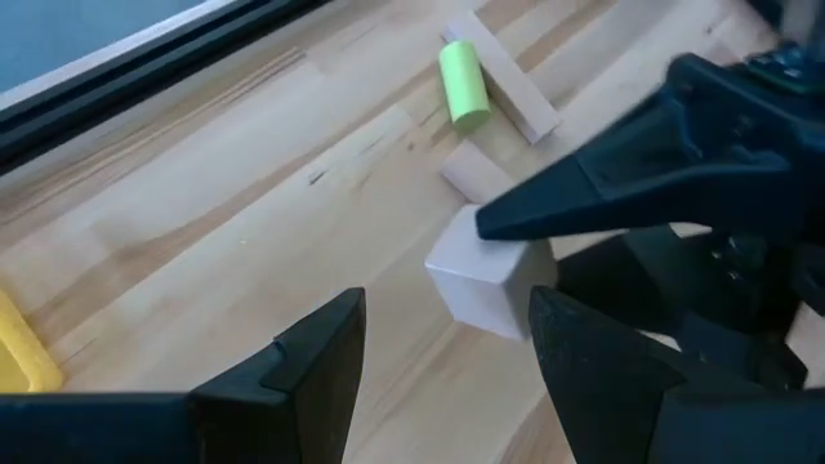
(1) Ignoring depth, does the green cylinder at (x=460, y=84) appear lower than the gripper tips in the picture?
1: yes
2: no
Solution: 2: no
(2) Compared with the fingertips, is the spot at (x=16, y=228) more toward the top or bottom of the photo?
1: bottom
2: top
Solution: 2: top
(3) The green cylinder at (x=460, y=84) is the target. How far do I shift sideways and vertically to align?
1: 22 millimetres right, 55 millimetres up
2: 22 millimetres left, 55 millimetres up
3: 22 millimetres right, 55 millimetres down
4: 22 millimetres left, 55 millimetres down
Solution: 1: 22 millimetres right, 55 millimetres up
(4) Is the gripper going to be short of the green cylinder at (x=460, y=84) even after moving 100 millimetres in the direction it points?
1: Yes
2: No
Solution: 1: Yes
